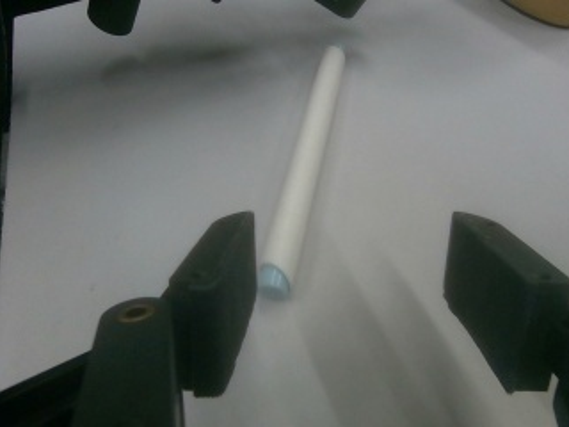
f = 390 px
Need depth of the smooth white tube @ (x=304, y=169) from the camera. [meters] roughly 0.15 meters
